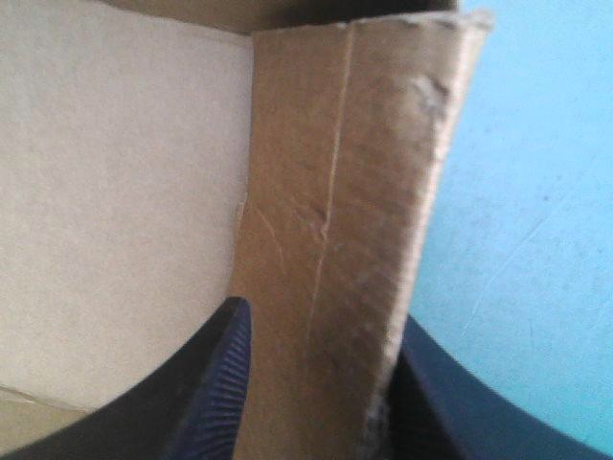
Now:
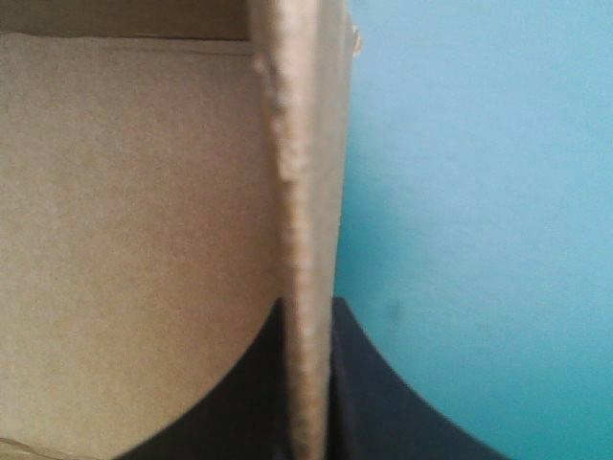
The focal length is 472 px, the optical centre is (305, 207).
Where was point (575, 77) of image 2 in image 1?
out of view
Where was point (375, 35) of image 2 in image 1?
out of view
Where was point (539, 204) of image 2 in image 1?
out of view
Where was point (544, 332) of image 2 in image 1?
out of view
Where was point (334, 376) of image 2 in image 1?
on the gripper
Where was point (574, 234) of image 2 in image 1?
out of view
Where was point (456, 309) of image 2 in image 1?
out of view
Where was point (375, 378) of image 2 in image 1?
on the gripper
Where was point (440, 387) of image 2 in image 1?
out of view
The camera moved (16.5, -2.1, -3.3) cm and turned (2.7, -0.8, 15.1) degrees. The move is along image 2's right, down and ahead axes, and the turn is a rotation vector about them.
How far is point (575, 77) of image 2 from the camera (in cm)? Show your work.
In image 1: out of view, so can't triangulate
Depth ≈ 20.3 cm
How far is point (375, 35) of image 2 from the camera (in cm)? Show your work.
In image 1: out of view, so can't triangulate
Depth ≈ 21.0 cm
